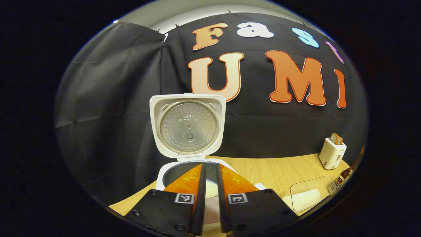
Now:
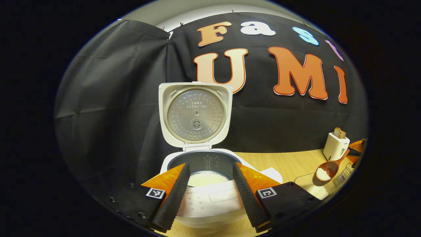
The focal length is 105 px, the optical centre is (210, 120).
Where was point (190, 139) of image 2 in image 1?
[184, 150]
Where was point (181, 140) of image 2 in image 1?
[175, 152]
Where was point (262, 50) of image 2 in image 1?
[259, 54]
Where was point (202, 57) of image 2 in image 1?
[196, 62]
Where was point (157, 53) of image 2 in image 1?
[151, 57]
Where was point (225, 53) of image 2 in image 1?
[220, 58]
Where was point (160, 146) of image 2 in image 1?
[157, 154]
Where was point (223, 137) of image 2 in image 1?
[217, 148]
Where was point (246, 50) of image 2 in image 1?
[242, 55]
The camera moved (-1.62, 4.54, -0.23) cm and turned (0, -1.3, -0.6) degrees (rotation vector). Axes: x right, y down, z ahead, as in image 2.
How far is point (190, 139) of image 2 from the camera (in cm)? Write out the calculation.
In image 1: (184, 150)
Lens distortion: too large to triangulate
Depth ≈ 35.3 cm
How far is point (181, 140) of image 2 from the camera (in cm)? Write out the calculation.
In image 1: (175, 152)
Lens distortion: too large to triangulate
Depth ≈ 34.4 cm
